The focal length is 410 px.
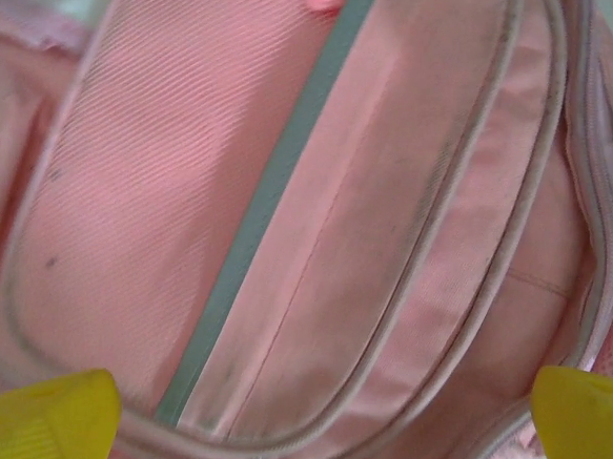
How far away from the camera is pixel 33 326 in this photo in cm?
16.1

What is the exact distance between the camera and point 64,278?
0.161 meters

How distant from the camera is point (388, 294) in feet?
0.457

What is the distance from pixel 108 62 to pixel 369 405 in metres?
0.165

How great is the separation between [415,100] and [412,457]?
5.34 inches

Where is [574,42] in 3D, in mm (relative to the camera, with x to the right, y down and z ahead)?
(111, -77, 168)

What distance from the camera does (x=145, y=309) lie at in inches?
6.22

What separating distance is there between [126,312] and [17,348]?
4.6 centimetres

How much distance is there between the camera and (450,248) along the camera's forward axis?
0.494ft

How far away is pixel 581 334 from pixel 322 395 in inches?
3.76

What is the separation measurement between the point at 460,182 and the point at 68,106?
0.495ft

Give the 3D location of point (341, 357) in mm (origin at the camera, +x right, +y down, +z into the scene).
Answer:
(12, 44, 141)

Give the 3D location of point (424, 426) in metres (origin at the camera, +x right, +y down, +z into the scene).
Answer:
(0.046, 0.078, 0.160)

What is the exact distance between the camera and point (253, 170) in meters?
0.159

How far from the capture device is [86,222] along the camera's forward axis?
16.1 centimetres

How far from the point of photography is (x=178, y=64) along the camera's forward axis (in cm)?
15.8

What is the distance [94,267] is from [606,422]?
16.3 centimetres

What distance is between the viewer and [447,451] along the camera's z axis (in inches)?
6.04
